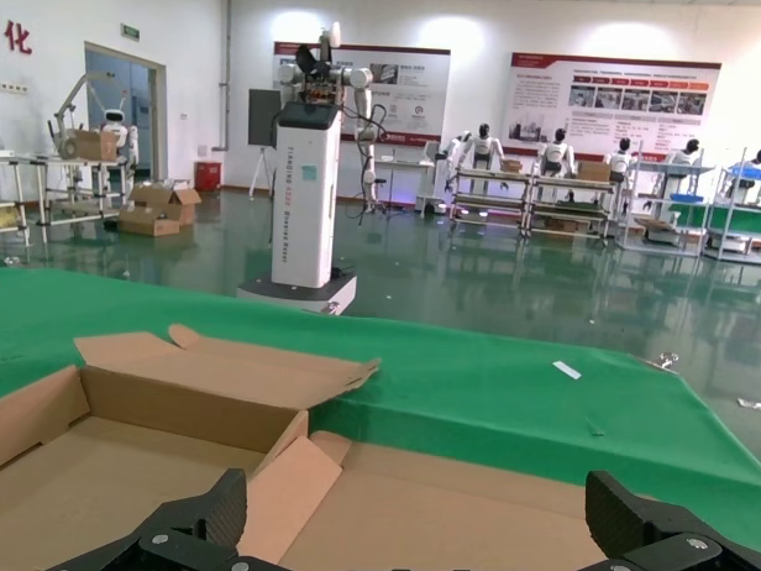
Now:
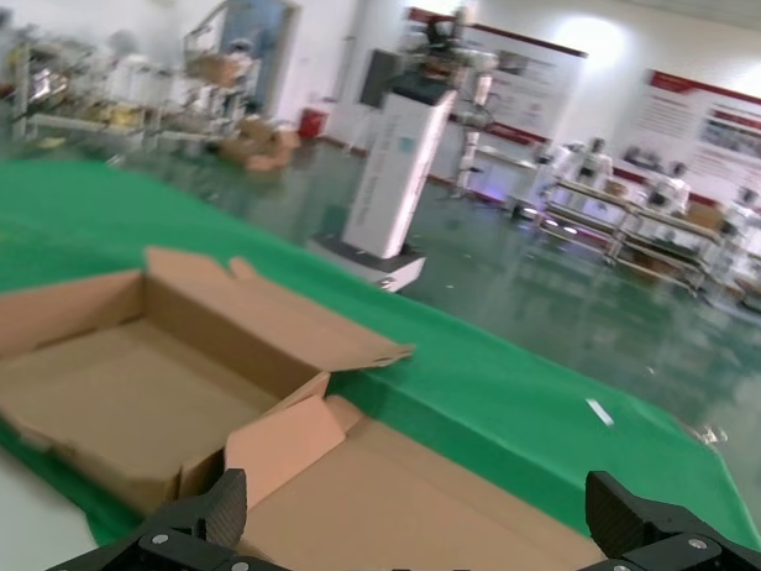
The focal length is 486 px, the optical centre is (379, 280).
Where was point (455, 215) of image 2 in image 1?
[372, 228]
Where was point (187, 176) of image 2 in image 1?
[90, 259]
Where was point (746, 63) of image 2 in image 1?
[588, 29]
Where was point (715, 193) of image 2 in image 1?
[596, 148]
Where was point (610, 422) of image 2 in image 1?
[578, 375]
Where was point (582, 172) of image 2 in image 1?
[477, 158]
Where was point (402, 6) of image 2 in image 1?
[267, 43]
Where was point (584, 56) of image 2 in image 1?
[448, 53]
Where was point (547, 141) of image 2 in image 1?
[437, 138]
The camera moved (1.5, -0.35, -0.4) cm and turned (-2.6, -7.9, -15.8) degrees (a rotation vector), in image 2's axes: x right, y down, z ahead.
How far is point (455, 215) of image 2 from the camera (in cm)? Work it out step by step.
Match in image 1: (372, 228)
Lens distortion: small
Corrected for the turn = (372, 228) rotated by (2.6, 7.9, 15.8) degrees = (456, 215)
Parallax in x = 456 − 455 = 1 px, too small to triangulate
Depth by eye ≈ 536.1 cm
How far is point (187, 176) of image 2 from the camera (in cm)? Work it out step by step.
Match in image 1: (90, 259)
Lens distortion: small
Corrected for the turn = (90, 259) rotated by (2.6, 7.9, 15.8) degrees = (190, 175)
Parallax in x = 190 − 187 = 3 px, too small to triangulate
Depth by eye ≈ 399.3 cm
